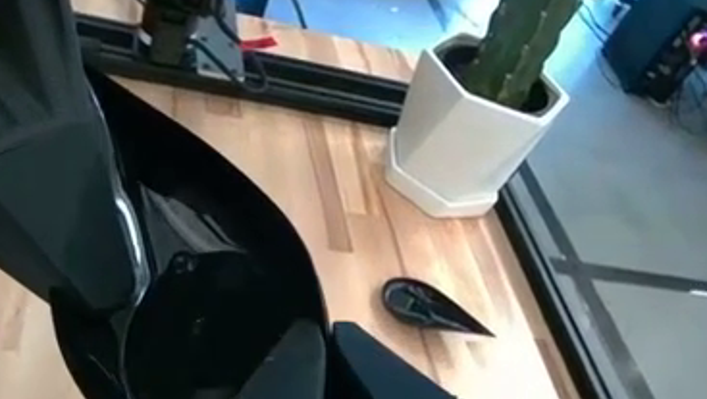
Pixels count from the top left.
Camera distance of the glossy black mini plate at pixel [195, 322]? 12.2 centimeters
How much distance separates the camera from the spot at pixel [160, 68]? 63.4 centimeters
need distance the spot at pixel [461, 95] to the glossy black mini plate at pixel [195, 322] 47.3 centimeters
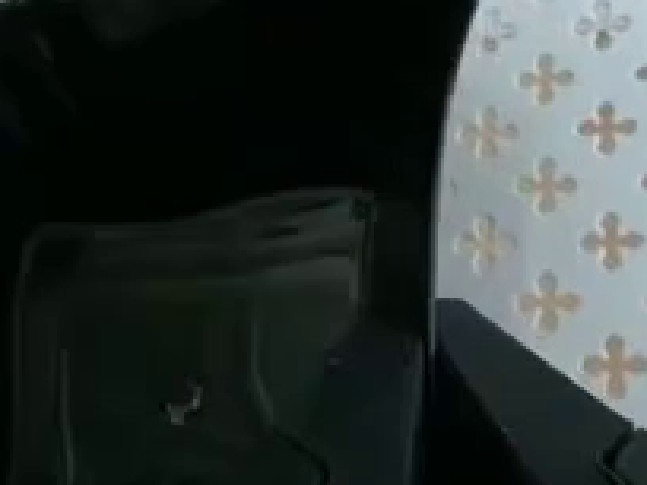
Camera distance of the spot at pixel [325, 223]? 14.2 centimeters
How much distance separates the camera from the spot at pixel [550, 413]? 7.8 centimeters
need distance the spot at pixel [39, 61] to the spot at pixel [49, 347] 4.1 centimeters
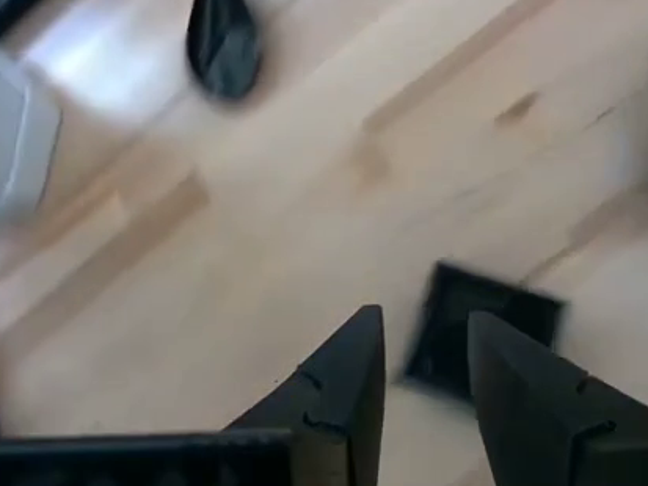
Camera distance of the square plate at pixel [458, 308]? 23.1 centimeters
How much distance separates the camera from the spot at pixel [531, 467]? 7.0 centimeters
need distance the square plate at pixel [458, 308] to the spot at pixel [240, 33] 19.8 centimeters
